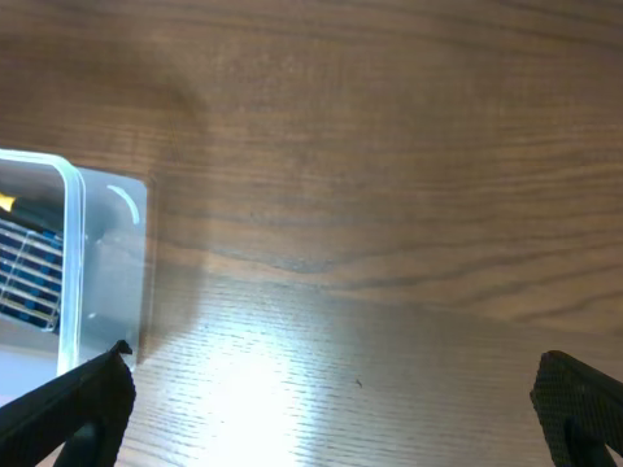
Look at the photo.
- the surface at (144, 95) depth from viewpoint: 34.1 centimetres
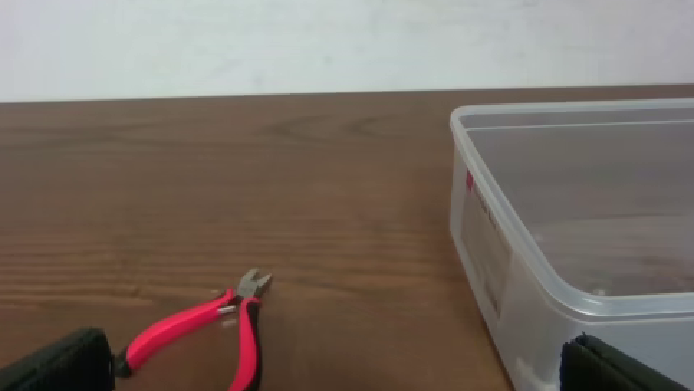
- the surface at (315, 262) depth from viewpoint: 34.3 centimetres
